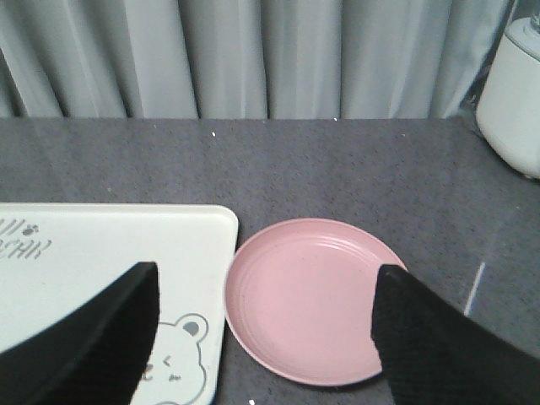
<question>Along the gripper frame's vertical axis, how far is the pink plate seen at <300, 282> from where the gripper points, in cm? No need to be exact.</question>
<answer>19 centimeters down</answer>
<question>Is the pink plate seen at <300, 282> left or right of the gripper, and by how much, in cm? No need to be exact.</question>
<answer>4 centimeters right</answer>
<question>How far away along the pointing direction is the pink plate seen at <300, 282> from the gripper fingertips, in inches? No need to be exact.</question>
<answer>12 inches</answer>
